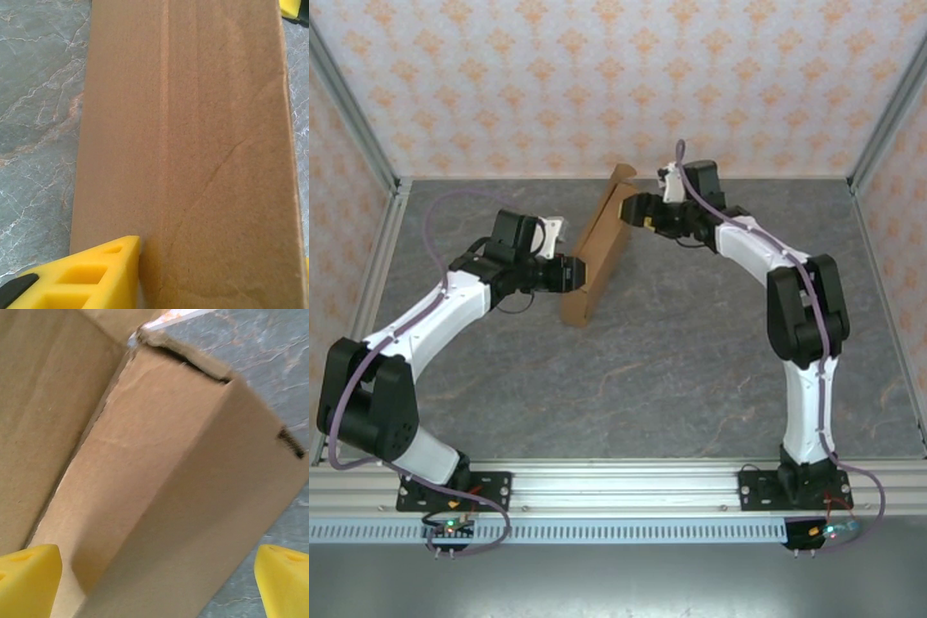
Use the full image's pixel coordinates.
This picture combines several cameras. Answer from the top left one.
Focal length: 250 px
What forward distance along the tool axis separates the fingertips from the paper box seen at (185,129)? 16 millimetres from the fingertips.
